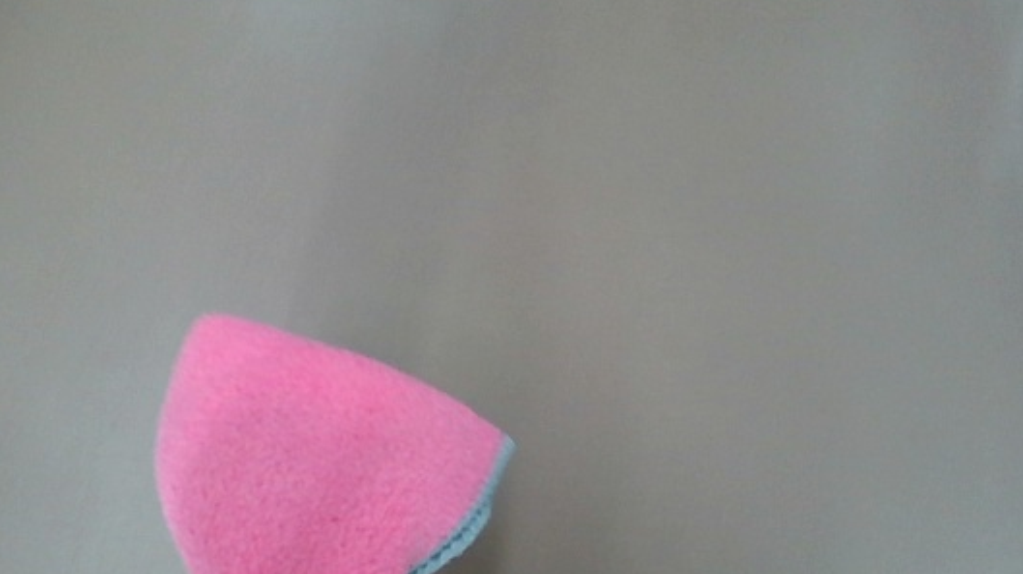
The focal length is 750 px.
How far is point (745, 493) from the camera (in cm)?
45.6
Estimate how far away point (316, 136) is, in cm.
47.4
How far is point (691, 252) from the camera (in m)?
0.492
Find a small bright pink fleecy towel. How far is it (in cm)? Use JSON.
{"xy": [323, 478], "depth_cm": 16.1}
